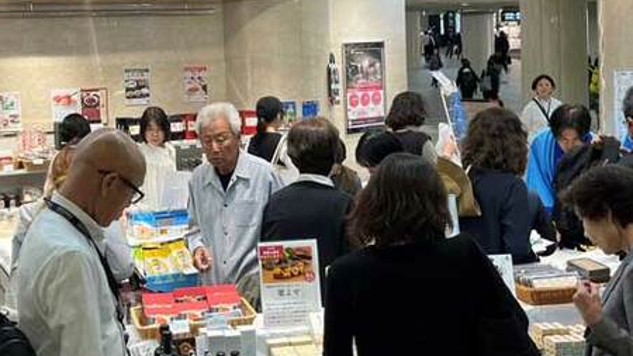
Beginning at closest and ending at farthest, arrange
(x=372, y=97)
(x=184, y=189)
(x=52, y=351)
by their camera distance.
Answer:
1. (x=52, y=351)
2. (x=184, y=189)
3. (x=372, y=97)

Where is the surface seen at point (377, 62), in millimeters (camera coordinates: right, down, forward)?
(790, -1492, 13750)

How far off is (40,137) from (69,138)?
14.5 ft

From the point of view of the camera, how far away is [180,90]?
11.9 m

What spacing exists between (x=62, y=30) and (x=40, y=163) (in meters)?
1.71

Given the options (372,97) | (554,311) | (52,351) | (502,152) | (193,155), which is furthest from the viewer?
(372,97)

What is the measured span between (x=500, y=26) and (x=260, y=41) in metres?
22.0

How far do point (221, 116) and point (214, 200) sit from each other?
15.8 inches

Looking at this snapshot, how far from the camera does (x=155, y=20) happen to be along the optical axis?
38.1 ft

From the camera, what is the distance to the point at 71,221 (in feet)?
9.01

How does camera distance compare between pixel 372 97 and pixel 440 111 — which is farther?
pixel 440 111

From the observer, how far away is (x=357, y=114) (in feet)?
43.9

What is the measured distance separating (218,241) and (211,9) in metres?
7.38

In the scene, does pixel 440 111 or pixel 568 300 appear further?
pixel 440 111

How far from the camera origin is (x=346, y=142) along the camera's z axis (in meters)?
13.2

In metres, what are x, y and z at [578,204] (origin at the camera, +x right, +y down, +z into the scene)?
(0.76, 0.08, 3.07)

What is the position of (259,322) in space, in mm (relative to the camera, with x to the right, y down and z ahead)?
(-216, 549, 3967)

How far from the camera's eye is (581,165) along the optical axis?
5809 mm

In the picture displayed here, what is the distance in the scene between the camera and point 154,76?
11.6 meters

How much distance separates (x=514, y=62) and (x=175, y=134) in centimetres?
2764

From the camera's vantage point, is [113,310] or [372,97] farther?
[372,97]

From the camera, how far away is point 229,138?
4.88 meters

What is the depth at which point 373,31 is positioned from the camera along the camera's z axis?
13.9 metres
